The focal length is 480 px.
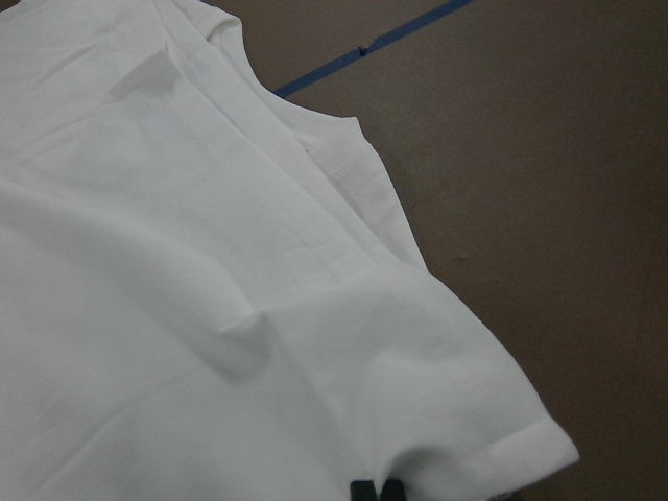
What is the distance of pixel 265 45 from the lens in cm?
34.8

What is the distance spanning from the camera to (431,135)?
28.3cm

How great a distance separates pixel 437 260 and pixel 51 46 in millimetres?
378

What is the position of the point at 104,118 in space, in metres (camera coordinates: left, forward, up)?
(0.166, 0.348, 0.094)

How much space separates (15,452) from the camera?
0.826ft

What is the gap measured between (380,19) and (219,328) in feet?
0.772

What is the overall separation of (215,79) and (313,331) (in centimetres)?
21.4

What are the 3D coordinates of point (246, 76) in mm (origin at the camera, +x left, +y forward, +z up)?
(62, 336, 120)

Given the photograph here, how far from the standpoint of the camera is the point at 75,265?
0.970ft

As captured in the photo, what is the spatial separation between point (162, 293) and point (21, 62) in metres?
0.290

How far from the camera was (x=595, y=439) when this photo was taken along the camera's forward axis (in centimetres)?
20.0

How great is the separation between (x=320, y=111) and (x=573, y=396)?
21.4 centimetres

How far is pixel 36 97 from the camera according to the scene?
15.06 inches

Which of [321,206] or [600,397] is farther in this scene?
[321,206]

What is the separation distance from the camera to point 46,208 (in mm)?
315

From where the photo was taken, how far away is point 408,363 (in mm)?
181

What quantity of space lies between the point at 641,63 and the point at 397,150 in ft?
0.478

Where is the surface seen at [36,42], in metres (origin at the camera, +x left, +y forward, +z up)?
(0.260, 0.416, 0.179)

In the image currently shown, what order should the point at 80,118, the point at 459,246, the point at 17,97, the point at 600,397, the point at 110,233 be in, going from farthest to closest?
the point at 17,97, the point at 80,118, the point at 110,233, the point at 459,246, the point at 600,397

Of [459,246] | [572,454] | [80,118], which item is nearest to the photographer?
[572,454]

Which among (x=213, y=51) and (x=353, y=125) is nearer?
(x=353, y=125)

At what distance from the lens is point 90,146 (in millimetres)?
336

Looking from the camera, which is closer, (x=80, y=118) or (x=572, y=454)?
(x=572, y=454)
